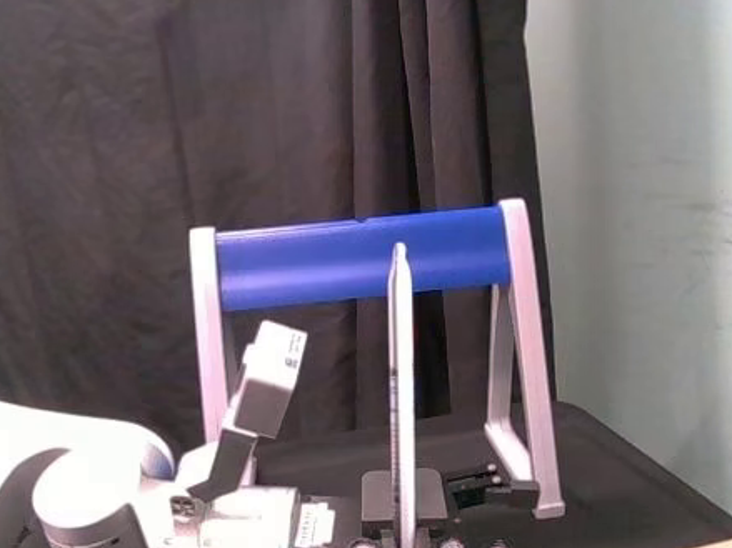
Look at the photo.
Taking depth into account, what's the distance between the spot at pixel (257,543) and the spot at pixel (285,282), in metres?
Roughly 0.246 m

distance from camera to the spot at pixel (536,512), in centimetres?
Roughly 58.7 cm

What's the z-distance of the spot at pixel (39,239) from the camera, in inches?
Roughly 52.0 in

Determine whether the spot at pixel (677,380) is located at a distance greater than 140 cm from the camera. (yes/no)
No

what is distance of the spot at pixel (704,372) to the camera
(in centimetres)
Roughly 97.9 cm

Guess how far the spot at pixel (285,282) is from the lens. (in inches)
Roughly 22.4 in

